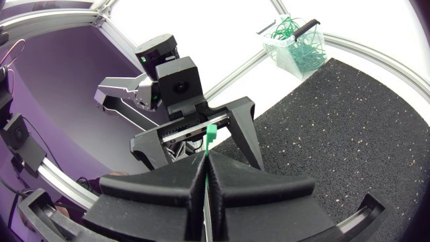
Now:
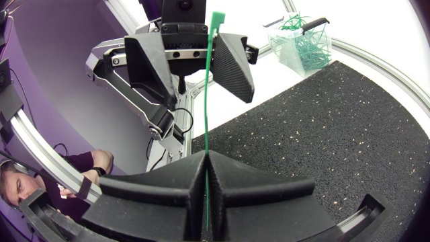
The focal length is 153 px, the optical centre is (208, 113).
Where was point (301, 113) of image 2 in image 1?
[301, 119]
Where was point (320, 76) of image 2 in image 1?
[317, 78]
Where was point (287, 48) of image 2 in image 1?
[283, 54]
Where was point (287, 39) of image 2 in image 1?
[281, 47]
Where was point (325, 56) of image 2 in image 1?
[320, 56]
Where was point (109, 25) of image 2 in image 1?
[106, 46]
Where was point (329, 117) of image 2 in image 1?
[328, 119]
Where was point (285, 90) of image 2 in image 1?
[285, 96]
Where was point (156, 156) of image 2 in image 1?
hidden
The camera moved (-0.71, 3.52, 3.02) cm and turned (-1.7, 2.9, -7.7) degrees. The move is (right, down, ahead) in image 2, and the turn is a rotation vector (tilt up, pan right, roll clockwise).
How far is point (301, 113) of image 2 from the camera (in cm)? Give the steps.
Match in image 1: (301, 119)
Lens distortion: too large to triangulate
Depth by eye: about 33.3 cm
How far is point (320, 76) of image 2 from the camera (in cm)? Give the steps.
Match in image 1: (317, 78)
Lens distortion: too large to triangulate
Depth by eye: about 37.1 cm
